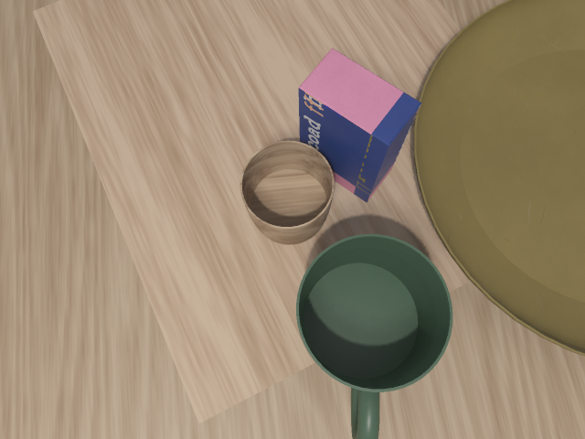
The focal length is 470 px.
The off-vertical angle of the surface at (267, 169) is 4°.
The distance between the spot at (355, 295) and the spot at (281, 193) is 7.6 centimetres.
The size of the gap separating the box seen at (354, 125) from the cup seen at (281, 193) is 0.6 centimetres.
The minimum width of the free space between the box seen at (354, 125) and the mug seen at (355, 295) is 3.6 centimetres.
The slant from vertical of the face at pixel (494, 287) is 60°.
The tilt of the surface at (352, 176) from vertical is 0°.
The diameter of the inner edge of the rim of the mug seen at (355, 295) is 6.9 centimetres.
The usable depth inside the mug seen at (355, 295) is 5.3 centimetres.
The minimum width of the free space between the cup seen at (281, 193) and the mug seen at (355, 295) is 1.9 centimetres.
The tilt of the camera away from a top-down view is 17°.
